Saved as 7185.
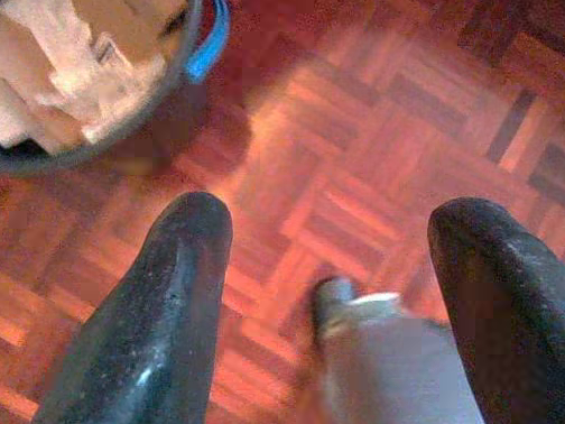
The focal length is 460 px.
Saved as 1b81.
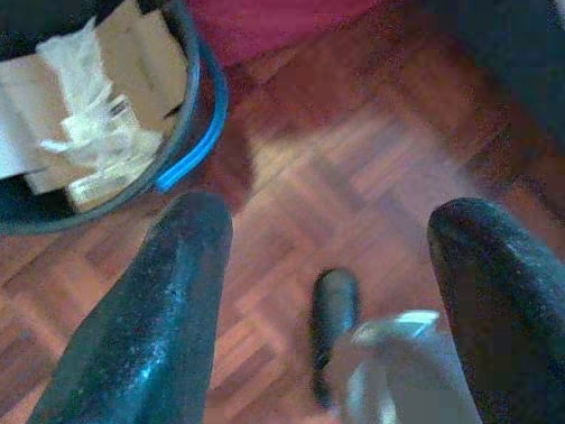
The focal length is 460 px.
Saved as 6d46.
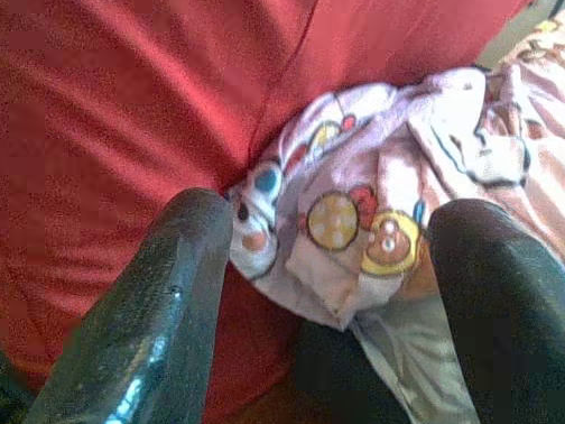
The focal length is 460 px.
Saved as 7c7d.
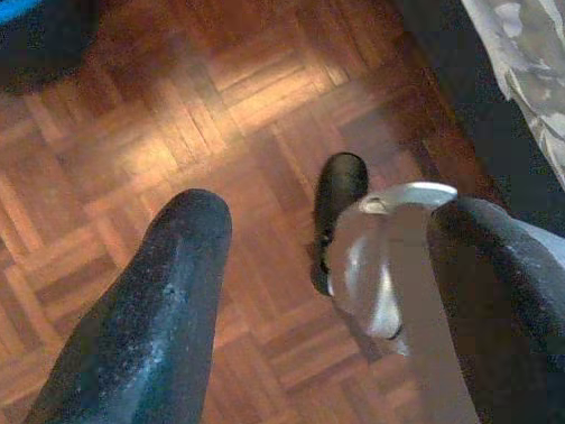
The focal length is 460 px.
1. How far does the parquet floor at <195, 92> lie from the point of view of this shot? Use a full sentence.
The estimated depth of the parquet floor at <195, 92> from the camera is 63.0 cm.
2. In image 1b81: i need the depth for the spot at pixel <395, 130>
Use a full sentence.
The spot at pixel <395, 130> is at a depth of 66.4 cm.
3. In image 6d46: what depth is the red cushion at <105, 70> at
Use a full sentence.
The camera's distance to the red cushion at <105, 70> comes out to 27.7 cm.
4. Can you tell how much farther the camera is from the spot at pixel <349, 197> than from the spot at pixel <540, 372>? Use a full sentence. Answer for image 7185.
The difference in camera distance, the spot at pixel <349, 197> minus the spot at pixel <540, 372>, is 57.7 cm.
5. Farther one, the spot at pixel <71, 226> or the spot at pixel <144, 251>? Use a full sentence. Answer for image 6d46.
As for the spot at pixel <71, 226> and the spot at pixel <144, 251>, the farther away is the spot at pixel <71, 226>.
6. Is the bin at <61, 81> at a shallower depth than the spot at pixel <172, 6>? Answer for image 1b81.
No
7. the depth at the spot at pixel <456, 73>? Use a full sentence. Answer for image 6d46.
The spot at pixel <456, 73> is at a depth of 63.6 cm.
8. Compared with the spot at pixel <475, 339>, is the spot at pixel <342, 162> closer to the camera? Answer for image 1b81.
No
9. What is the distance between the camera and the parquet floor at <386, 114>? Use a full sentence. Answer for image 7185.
The depth at the parquet floor at <386, 114> is 64.1 cm.
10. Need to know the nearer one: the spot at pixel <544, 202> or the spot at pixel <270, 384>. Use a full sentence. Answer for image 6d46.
The nearer to the camera, of the spot at pixel <544, 202> and the spot at pixel <270, 384>, is the spot at pixel <544, 202>.
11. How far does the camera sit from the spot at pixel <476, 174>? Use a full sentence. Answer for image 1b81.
The distance between the lens and the spot at pixel <476, 174> is 65.8 cm.
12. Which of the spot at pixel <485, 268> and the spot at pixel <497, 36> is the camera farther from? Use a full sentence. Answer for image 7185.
Of the spot at pixel <485, 268> and the spot at pixel <497, 36>, the more distant from the viewpoint is the spot at pixel <497, 36>.
